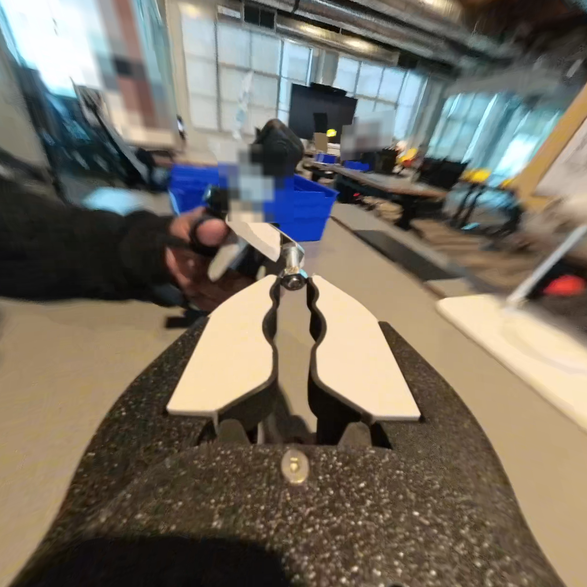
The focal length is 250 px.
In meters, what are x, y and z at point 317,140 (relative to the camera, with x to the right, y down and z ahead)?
(0.340, -2.170, 3.485)

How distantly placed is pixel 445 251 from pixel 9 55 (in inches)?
210.90

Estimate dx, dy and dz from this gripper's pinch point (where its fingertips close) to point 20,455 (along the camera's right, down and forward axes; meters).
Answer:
(-0.164, 0.108, 0.006)

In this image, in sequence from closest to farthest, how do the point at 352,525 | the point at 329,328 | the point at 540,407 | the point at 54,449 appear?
the point at 352,525, the point at 329,328, the point at 54,449, the point at 540,407

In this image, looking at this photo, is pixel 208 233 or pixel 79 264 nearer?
pixel 208 233

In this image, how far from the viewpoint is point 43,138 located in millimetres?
1327

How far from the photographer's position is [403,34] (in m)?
4.46

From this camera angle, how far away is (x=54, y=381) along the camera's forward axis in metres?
0.19

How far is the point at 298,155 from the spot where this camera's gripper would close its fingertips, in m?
0.16

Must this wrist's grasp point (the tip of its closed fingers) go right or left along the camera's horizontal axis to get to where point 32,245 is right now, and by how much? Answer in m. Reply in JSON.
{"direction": "left", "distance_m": 0.257}

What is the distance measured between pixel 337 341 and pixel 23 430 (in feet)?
0.72

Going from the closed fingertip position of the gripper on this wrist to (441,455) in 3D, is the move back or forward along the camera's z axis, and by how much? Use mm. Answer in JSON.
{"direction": "back", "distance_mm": 89}

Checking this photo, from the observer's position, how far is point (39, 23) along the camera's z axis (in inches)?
125.10

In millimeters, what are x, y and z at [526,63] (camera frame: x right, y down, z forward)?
(4446, -4382, 4697)

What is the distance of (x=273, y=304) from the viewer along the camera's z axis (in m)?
0.10

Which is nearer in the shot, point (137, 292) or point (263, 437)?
point (263, 437)

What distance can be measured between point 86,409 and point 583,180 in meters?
0.57

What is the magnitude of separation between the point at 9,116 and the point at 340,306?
4.35 metres

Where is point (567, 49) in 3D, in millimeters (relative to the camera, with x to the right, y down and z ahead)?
(4725, -4204, 4241)

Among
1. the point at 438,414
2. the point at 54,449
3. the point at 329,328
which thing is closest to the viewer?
the point at 438,414

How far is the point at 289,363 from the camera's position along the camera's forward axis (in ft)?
0.78

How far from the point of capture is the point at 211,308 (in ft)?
0.80

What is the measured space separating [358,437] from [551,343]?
1.340 ft

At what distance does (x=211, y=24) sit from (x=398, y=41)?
3.73 m

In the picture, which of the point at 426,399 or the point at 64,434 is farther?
the point at 64,434

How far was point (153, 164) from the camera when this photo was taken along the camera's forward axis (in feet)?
5.58

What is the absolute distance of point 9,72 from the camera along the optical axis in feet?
8.73
